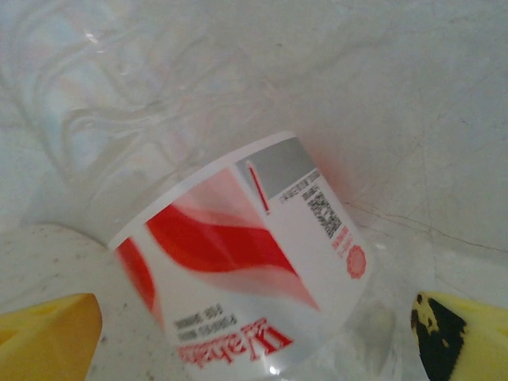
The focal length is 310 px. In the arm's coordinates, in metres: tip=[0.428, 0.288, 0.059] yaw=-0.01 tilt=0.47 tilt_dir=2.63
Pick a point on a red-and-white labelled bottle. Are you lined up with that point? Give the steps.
Red-and-white labelled bottle: at (245, 269)
Going straight down, the gripper lands at: (255, 309)
Error right in the image ≈ 0.007 m (measured parallel to the ground, though from here the point appears left of the landing spot)
Error up in the image ≈ 0.024 m
Image right, in the arm's axes = (cos(yaw), sin(yaw)) = (cos(-0.01), sin(-0.01)) = (1.000, -0.010)
Image up, in the arm's axes = (-sin(yaw), cos(yaw)) = (0.010, 1.000)
Move = error right · image right + error up · image up = 0.007 · (1.000, -0.010) + 0.024 · (0.010, 1.000) = (0.007, 0.024) m
Target = tip + move = (0.428, 0.288) + (0.007, 0.024) = (0.435, 0.312) m
Length of the move = √(0.007² + 0.024²) = 0.025 m
Lined up (within 0.02 m)? 0.025 ≥ 0.02, so no
